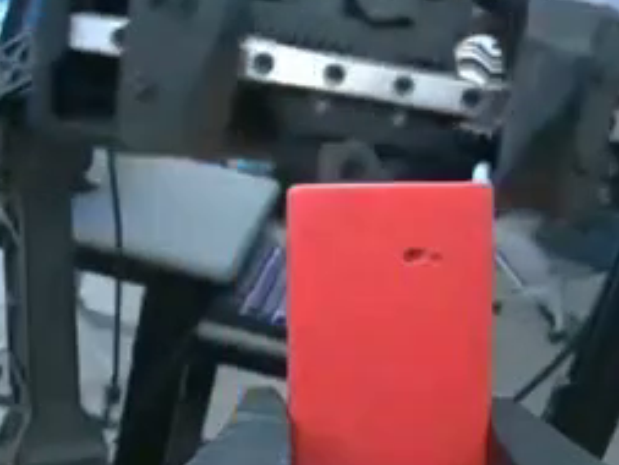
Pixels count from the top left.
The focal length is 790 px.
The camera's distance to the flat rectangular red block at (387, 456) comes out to 10 cm.
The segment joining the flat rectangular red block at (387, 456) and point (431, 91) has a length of 15 cm.
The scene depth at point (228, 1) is 21 cm.
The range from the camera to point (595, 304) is 52 cm.
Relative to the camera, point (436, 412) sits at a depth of 10 cm.
